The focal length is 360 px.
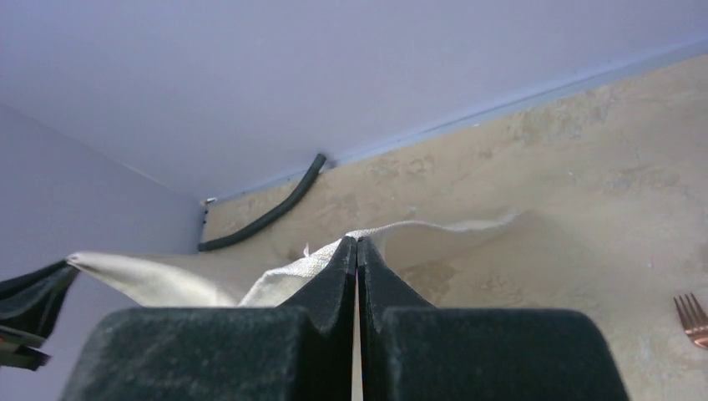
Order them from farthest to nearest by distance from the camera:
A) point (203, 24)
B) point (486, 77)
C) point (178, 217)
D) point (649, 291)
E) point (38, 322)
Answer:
point (178, 217)
point (486, 77)
point (203, 24)
point (649, 291)
point (38, 322)

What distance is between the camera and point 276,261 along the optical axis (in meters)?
0.77

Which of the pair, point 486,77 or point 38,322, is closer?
point 38,322

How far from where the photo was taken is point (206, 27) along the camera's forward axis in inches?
20.93

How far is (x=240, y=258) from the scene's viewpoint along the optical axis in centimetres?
82.0

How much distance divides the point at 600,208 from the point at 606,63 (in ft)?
0.83

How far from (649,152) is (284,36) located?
0.56 m

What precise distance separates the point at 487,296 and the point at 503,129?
0.29m

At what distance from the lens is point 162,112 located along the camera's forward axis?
68.4 cm

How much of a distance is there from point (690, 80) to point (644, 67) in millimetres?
63

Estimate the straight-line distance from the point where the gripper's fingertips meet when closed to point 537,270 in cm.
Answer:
45.8

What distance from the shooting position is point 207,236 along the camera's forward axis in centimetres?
90.7

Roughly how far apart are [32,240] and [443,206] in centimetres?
73.4

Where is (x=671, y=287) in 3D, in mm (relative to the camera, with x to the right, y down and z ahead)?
(383, 100, 442)

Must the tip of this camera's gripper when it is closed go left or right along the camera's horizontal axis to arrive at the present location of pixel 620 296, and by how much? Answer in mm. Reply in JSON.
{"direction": "right", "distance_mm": 337}

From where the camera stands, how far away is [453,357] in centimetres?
3.1

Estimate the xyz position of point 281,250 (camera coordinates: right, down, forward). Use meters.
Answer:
(-0.168, 0.092, 0.769)

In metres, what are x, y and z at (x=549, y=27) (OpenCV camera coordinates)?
(0.279, -0.264, 0.530)

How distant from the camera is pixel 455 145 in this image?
0.67 meters

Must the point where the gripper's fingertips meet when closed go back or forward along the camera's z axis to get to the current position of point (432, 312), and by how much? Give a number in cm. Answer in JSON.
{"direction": "back", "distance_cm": 11.6}

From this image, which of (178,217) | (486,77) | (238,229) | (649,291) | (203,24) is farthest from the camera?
(178,217)

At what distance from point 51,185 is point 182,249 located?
304mm

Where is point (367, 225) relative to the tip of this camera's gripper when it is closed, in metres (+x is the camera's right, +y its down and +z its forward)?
(0.015, 0.021, 0.541)

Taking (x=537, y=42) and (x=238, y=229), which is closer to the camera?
(x=537, y=42)

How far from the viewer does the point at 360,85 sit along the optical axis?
0.63 metres

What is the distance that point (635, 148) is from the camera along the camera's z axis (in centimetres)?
52.2

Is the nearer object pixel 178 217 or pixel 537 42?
pixel 537 42
